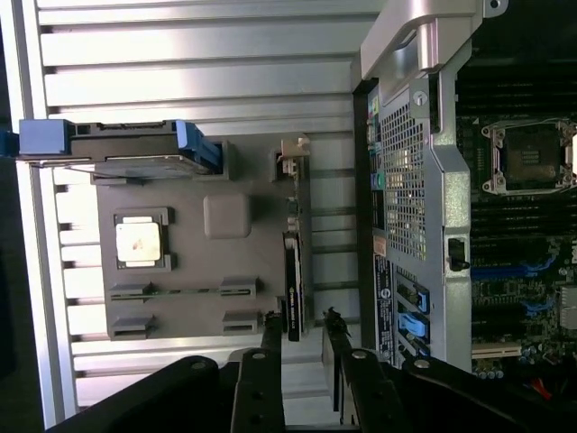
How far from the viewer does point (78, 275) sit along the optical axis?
37.3cm

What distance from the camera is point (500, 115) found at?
1.158 feet

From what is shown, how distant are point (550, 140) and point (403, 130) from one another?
0.203 meters

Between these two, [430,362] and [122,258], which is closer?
[430,362]

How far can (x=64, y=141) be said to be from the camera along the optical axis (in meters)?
0.207

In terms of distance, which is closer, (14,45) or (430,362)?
(430,362)

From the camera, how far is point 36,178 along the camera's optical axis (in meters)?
0.366

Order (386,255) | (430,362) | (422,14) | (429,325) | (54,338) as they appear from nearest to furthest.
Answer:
(430,362) → (422,14) → (429,325) → (386,255) → (54,338)

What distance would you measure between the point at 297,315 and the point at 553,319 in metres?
0.282

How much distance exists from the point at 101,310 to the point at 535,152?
47.9cm

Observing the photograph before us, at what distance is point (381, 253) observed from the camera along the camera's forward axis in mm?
333

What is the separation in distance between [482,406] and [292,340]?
234mm

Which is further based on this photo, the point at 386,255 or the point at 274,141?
the point at 274,141

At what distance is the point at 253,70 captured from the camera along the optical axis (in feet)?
1.189

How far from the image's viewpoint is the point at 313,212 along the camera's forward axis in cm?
37.5

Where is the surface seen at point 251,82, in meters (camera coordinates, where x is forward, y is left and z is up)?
(0.363, 0.038, 0.142)

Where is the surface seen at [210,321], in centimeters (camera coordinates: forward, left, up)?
(37.1, 8.1, -10.6)

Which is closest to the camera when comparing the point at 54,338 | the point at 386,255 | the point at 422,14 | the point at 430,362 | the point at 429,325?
the point at 430,362

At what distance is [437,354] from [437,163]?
119 mm

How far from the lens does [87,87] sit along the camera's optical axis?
0.361m

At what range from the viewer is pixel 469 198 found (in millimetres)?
206

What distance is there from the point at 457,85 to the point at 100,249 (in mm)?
400

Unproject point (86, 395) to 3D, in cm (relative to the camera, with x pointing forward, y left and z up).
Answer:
(38.3, 22.0, -19.1)
